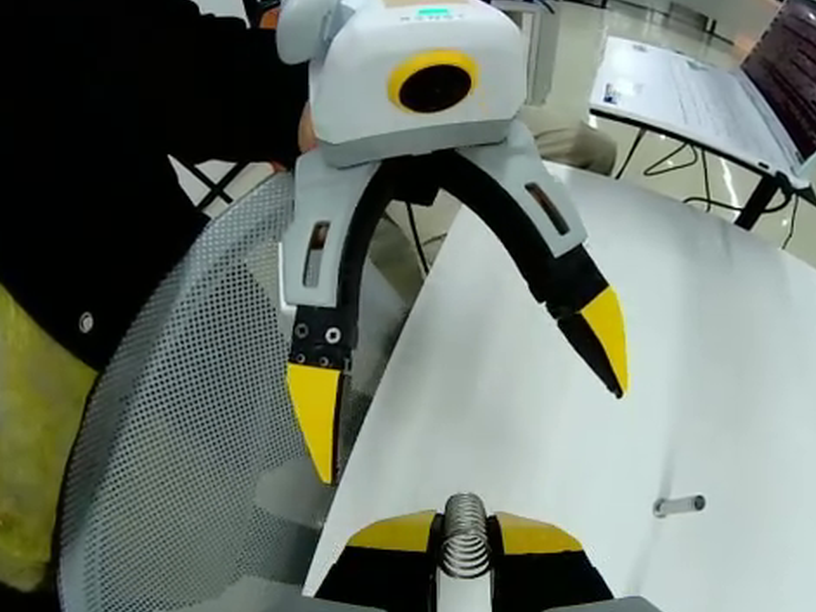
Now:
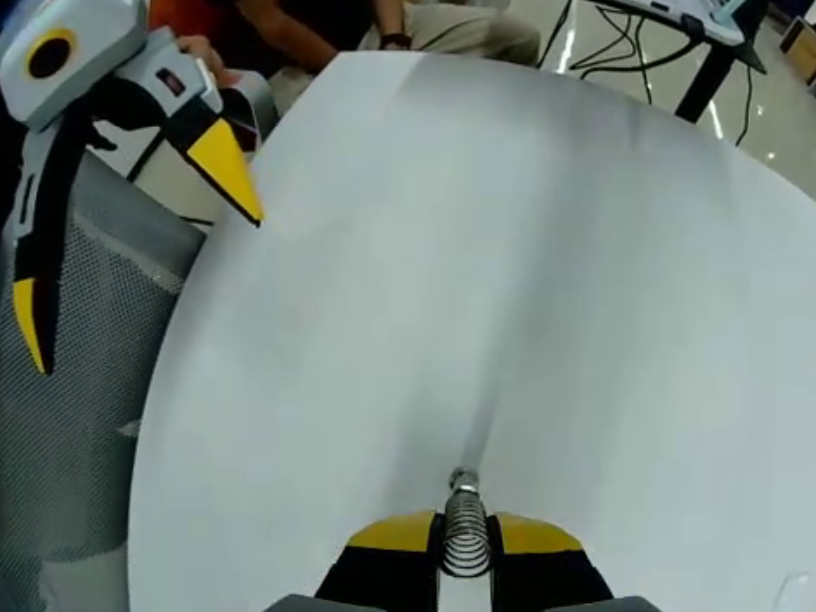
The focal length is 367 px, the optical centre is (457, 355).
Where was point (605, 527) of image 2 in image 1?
[740, 531]
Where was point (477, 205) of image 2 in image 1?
[645, 311]
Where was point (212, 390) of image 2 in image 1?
[447, 452]
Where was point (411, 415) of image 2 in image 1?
[627, 464]
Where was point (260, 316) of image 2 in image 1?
[494, 389]
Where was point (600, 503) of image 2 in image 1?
[736, 514]
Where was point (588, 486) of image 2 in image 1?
[729, 503]
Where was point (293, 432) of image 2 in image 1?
[537, 484]
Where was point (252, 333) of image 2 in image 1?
[487, 403]
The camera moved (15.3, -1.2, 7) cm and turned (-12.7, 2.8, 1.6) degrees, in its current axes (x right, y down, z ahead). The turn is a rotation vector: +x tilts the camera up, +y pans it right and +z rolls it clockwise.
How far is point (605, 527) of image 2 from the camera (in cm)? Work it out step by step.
Same point in image 1: (740, 531)
Lens distortion: too large to triangulate
Estimated depth ≈ 19.8 cm
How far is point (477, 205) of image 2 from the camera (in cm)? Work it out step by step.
Same point in image 1: (645, 311)
Lens distortion: too large to triangulate
Estimated depth ≈ 24.8 cm
